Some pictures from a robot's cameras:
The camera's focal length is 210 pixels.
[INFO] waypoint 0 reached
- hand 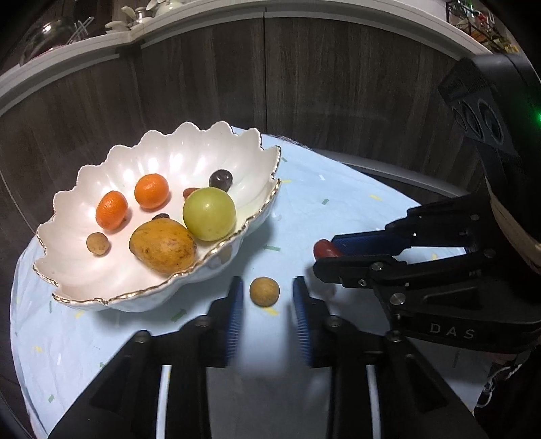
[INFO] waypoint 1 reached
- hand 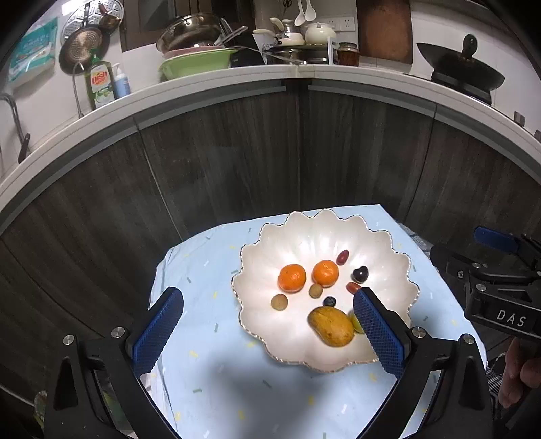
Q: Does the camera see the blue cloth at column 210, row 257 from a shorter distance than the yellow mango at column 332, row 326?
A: No
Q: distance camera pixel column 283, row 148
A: 59.0 centimetres
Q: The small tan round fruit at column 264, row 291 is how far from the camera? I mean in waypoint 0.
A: 14.6 centimetres
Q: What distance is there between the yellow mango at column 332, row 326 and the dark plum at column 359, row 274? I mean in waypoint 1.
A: 11.5 centimetres
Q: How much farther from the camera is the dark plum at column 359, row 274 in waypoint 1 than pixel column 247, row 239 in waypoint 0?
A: 12.3 centimetres
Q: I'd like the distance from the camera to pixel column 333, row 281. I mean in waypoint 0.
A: 12.9 centimetres
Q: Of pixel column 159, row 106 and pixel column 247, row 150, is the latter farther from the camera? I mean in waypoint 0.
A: No
